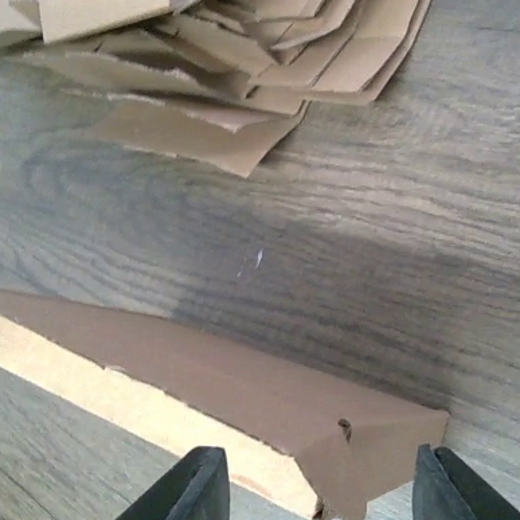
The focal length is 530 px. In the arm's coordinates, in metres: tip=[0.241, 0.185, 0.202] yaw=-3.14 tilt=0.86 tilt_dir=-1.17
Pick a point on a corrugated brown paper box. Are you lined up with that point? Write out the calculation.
Corrugated brown paper box: pixel (319, 442)
Where the gripper would land if lowered straight down: (476, 473)
Error right in the picture ≈ -0.023 m
Error up in the picture ≈ 0.008 m
Picture right, in the arm's axes = (cos(yaw), sin(yaw)) = (cos(-3.14), sin(-3.14)) = (-1.000, -0.002)
Picture up, in the arm's axes = (-sin(yaw), cos(yaw)) = (0.002, -1.000)
Move = error right · picture right + error up · picture up = -0.023 · (-1.000, -0.002) + 0.008 · (0.002, -1.000) = (0.023, -0.008) m
Target = tip + move = (0.241, 0.185) + (0.023, -0.008) = (0.264, 0.177) m
Length of the move = √(0.023² + (-0.008)²) = 0.024 m
Lined up (within 0.02 m)? 0.024 ≥ 0.02, so no
